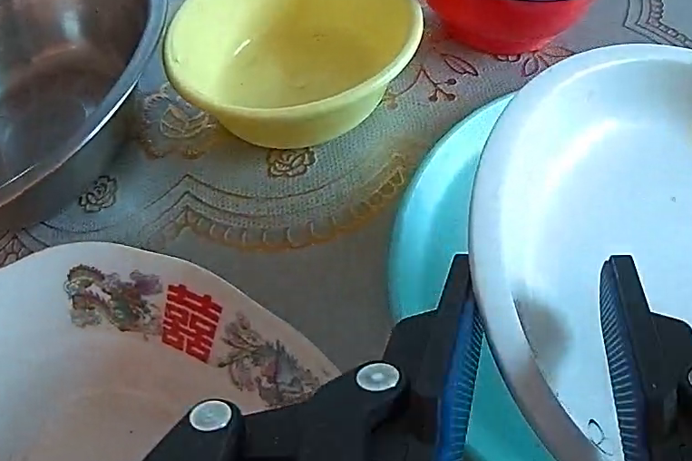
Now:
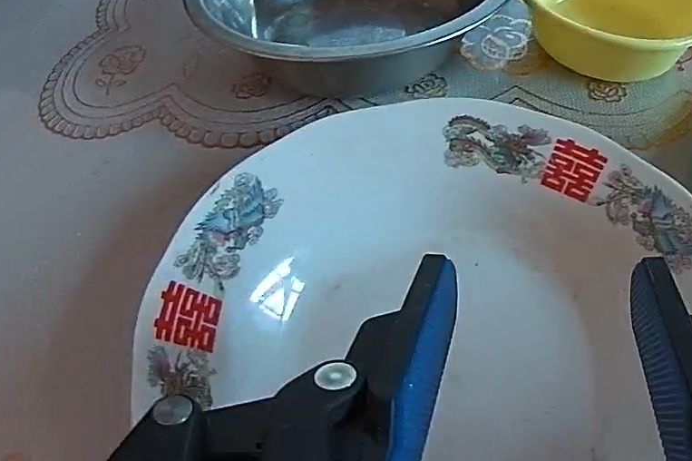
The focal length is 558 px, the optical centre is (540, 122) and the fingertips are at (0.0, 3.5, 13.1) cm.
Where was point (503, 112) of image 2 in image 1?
[120, 255]
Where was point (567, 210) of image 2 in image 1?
[193, 371]
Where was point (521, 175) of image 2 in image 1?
[142, 332]
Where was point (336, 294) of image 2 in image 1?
out of view
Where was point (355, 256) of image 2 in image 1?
[26, 431]
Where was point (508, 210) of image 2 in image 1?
[141, 371]
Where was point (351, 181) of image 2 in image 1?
[1, 354]
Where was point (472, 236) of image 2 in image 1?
[119, 399]
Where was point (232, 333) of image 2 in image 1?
out of view
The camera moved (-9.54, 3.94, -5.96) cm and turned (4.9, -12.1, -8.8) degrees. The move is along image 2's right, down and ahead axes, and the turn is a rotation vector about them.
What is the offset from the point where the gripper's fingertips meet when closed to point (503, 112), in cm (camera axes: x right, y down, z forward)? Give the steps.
Same point in image 1: (120, 255)
Lens distortion: too large to triangulate
Estimated depth ≈ 21.7 cm
Right of the camera = (x - centre x) · depth / focal length = (503 - 540) · 21.7 / 558 = -1.4 cm
Down from the camera = (y - centre y) · depth / focal length = (112 - 122) · 21.7 / 558 = -0.4 cm
Offset = (right, down, depth) - fingertips = (-1.4, -0.4, 21.7) - (0.0, 3.5, 13.1) = (-1.4, -3.9, 8.6) cm
Between the fingers? no
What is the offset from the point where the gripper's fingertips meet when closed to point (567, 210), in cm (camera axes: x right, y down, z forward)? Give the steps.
Same point in image 1: (193, 371)
Lens distortion: too large to triangulate
Estimated depth ≈ 20.4 cm
Right of the camera = (x - centre x) · depth / focal length = (567 - 540) · 20.4 / 558 = 1.0 cm
Down from the camera = (y - centre y) · depth / focal length = (210 - 122) · 20.4 / 558 = 3.2 cm
Offset = (right, down, depth) - fingertips = (1.0, 3.2, 20.4) - (0.0, 3.5, 13.1) = (1.0, -0.3, 7.3) cm
Between the fingers? no
